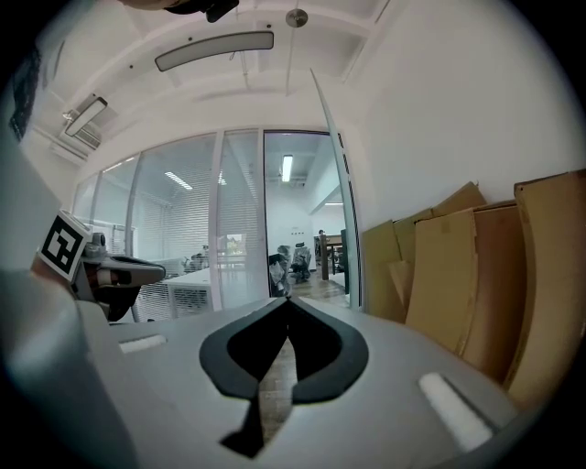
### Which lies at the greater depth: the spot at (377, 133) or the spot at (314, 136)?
spot at (314, 136)

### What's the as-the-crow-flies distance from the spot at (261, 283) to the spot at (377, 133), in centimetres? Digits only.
179

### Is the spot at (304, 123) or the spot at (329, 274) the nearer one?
spot at (304, 123)

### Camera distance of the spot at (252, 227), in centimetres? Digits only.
113

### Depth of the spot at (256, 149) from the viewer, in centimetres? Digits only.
120

